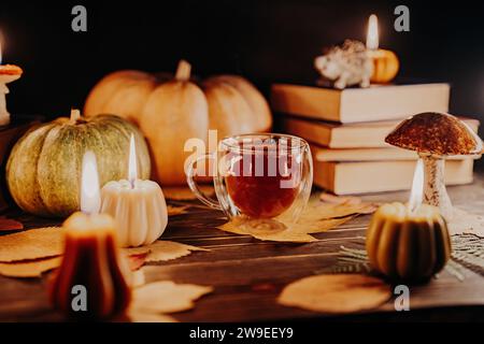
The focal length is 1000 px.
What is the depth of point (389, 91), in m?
1.122
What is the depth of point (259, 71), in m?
1.270
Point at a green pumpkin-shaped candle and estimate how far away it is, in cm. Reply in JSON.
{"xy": [408, 242], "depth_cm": 84.1}
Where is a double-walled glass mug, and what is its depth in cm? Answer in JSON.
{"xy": [258, 176], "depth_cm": 95.0}
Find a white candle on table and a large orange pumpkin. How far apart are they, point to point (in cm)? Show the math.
White candle on table: at (136, 206), depth ≈ 91.7 cm
Large orange pumpkin: at (179, 112), depth ≈ 111.8 cm
Offset across the image ≈ 10.2 cm
Depth offset = 111.8 − 91.7 = 20.1 cm
Straight-line distance = √(offset across the image² + depth offset²) = √(10.2² + 20.1²) = 22.5 cm
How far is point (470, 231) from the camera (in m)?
0.982
